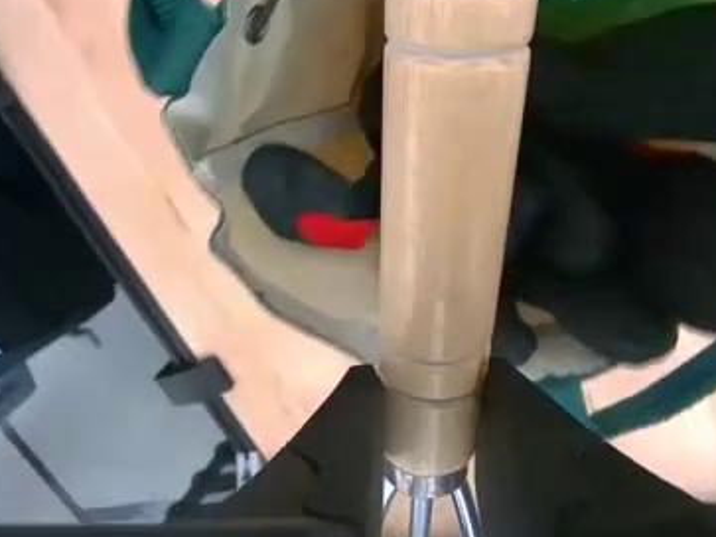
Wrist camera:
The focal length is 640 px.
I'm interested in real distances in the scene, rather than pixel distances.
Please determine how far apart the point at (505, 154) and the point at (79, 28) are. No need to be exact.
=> In the real scene, the point at (505, 154) and the point at (79, 28) are separated by 323 mm, point to point.
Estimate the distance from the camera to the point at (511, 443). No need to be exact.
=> Looking through the camera, the point at (511, 443) is about 75 mm away.
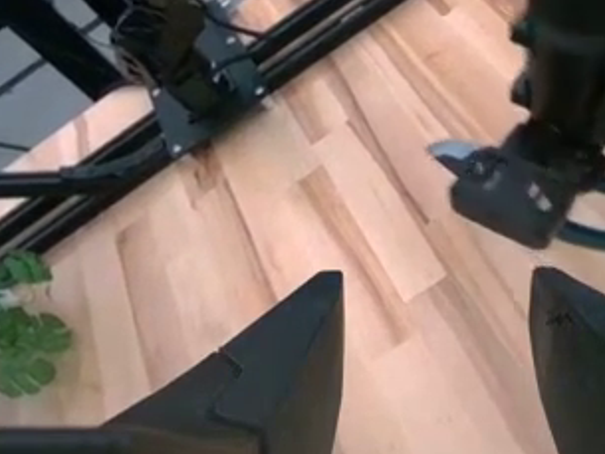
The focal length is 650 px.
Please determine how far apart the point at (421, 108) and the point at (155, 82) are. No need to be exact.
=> In the real scene, the point at (421, 108) and the point at (155, 82) are separated by 260 mm, point to point.
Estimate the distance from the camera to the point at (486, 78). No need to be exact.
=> Looking through the camera, the point at (486, 78) is about 573 mm away.
